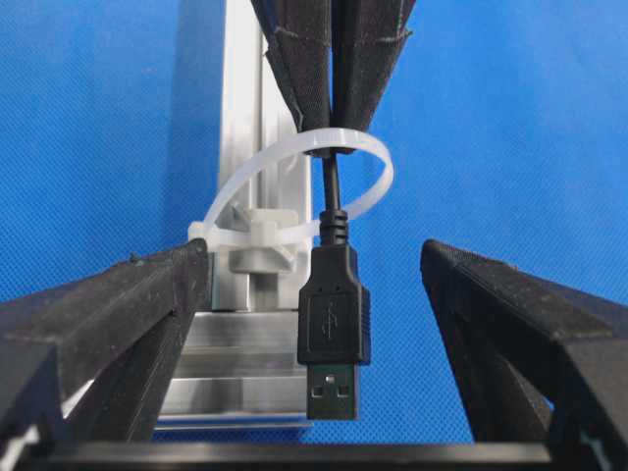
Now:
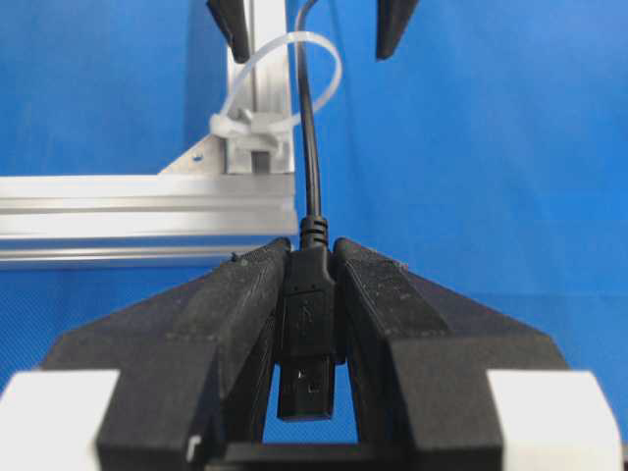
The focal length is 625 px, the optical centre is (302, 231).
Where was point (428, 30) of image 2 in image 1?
[508, 56]
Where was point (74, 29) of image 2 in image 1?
[18, 56]
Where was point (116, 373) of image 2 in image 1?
out of view
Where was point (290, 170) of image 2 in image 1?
hidden
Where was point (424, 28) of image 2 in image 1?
[502, 53]
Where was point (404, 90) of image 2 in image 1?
[474, 149]
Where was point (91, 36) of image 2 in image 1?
[41, 67]
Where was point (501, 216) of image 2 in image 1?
hidden
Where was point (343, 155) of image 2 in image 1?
[387, 253]
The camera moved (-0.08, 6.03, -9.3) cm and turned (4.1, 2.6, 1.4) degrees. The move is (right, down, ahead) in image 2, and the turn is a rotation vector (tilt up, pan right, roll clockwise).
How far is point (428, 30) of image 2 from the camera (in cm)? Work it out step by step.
In image 1: (508, 56)
Lens distortion: small
Corrected for the turn = (508, 56) rotated by (-4.1, -2.6, -1.4) degrees = (470, 101)
Shift in y = 101 - 30 = 71 px
Pixels from centre = 101 - 231 = -130 px
Depth = (focal length * move down - pixels from centre * move ahead) / shift = (625 * 6.03 - (-130) * (-9.3)) / 71 = (3768.75 - 1209) / 71 = 2559.75 / 71 = 36.1 cm
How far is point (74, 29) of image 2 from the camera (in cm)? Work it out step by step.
In image 1: (18, 56)
Lens distortion: small
Corrected for the turn = (18, 56) rotated by (-4.1, -2.6, -1.4) degrees = (-15, 107)
Shift in x = -15 - 74 = -89 px
Pixels from centre = -15 - 302 = -317 px
Depth = (focal length * move right - pixels from centre * move ahead) / shift = (625 * (-0.08) - (-317) * (-9.3)) / (-89) = (-50 - 2948.1) / (-89) = -2998.1 / (-89) = 33.7 cm
